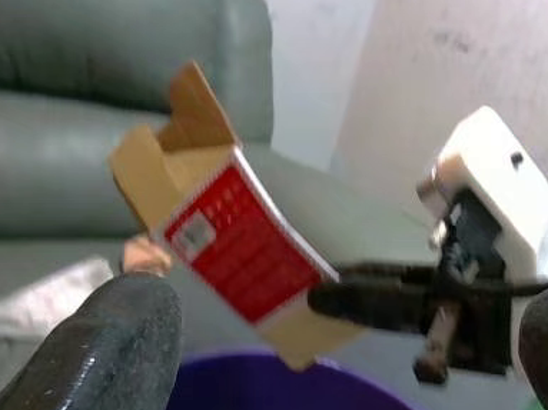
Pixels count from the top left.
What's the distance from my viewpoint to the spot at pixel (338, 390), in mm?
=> Around 502 mm.
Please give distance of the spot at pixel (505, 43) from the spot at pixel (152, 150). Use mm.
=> About 1060 mm.
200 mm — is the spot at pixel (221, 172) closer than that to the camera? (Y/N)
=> N
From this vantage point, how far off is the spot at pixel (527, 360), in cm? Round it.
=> Somewhere near 10 cm.
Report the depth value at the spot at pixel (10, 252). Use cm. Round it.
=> Its depth is about 93 cm.
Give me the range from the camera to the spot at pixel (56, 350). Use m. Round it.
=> About 0.07 m.
